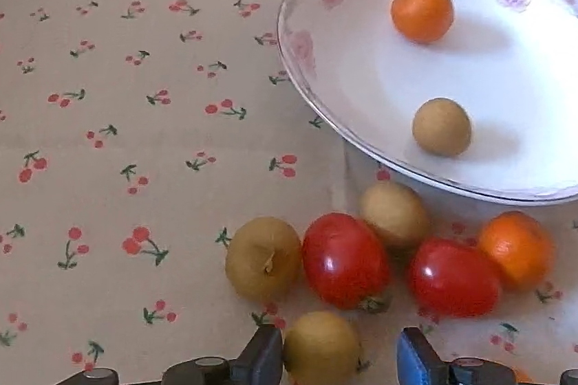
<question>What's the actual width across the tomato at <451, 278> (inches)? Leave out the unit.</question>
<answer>1.4</answer>
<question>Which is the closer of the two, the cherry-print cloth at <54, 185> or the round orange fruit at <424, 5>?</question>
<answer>cherry-print cloth</answer>
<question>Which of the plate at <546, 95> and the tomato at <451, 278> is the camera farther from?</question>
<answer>plate</answer>
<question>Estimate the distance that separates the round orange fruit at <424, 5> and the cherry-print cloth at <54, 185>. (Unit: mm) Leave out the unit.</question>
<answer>195</answer>
